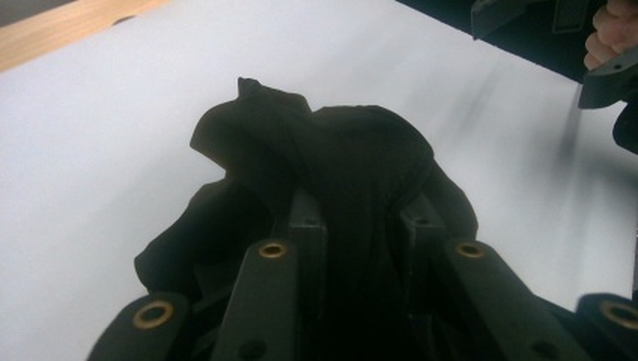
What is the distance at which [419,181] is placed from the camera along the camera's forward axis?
0.316 feet

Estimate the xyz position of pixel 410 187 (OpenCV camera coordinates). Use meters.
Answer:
(0.027, 0.002, 0.095)

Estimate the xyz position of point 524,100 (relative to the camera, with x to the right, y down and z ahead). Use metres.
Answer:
(0.221, -0.085, 0.345)

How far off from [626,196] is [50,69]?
1.690 ft

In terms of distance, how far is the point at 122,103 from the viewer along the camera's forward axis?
0.27 m

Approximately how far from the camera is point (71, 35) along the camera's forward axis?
334 mm

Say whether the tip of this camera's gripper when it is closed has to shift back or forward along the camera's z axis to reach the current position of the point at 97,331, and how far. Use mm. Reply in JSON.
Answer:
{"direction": "forward", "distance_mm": 63}

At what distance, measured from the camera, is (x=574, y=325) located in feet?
0.19

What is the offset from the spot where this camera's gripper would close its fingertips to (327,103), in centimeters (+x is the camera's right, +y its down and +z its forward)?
(-0.2, -7.8, 18.9)

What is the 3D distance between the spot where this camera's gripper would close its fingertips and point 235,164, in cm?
4.1

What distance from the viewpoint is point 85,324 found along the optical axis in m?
0.18

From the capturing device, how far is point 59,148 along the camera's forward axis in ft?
0.78

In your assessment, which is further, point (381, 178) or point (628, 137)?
point (628, 137)

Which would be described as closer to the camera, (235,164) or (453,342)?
(453,342)

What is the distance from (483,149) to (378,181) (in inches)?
9.50

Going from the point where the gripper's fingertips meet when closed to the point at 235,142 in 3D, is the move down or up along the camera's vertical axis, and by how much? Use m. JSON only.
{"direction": "up", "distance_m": 0.020}

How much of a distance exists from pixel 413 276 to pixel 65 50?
1.198 ft

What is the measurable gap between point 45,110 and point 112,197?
10.6 cm

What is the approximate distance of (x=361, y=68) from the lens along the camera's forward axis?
33.9cm

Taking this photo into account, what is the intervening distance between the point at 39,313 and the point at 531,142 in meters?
0.40

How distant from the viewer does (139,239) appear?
0.21 m

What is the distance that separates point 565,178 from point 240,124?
30.3 centimetres

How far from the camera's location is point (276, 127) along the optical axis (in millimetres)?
109

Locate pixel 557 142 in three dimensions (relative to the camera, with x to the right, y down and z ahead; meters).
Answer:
(0.233, -0.037, 0.313)

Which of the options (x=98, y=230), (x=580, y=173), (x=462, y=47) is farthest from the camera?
(x=462, y=47)

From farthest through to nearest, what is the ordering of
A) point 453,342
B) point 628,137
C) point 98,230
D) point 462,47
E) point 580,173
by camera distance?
point 462,47 → point 580,173 → point 628,137 → point 98,230 → point 453,342
